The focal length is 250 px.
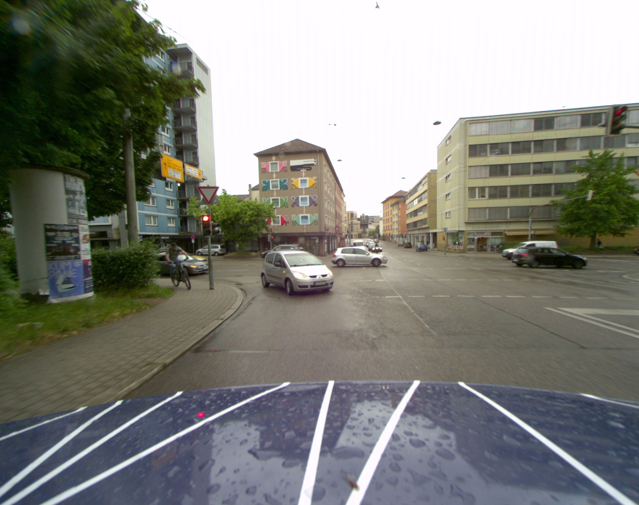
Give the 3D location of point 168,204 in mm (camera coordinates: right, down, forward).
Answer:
(-23132, -7290, 40248)

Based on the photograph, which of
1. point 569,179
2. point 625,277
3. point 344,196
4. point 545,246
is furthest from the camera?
point 344,196

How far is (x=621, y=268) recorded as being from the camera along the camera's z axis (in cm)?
1605

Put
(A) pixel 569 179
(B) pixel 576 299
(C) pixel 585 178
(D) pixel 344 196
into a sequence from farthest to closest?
(D) pixel 344 196 > (A) pixel 569 179 > (C) pixel 585 178 > (B) pixel 576 299

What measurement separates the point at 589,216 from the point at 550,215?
6.34 meters

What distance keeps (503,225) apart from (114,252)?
140 feet

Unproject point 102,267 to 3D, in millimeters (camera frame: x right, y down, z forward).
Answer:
(-6786, 465, 8320)

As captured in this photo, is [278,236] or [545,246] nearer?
[545,246]

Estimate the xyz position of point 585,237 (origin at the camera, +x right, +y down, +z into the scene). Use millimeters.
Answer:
(37128, -2104, 33291)

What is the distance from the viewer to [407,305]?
7035mm

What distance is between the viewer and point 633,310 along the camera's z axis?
19.1 ft

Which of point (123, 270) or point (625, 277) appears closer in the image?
point (123, 270)

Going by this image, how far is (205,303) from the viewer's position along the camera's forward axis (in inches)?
326

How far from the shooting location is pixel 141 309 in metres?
7.05

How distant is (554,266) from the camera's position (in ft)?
52.4

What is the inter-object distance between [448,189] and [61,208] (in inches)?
1783

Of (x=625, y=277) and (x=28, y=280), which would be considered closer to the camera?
(x=28, y=280)

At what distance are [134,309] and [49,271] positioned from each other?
6.05 feet

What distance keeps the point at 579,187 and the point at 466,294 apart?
119 feet

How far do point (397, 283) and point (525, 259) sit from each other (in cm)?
1184

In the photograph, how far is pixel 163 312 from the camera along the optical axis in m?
7.08

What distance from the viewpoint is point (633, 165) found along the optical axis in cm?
3173

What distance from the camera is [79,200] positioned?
6552mm
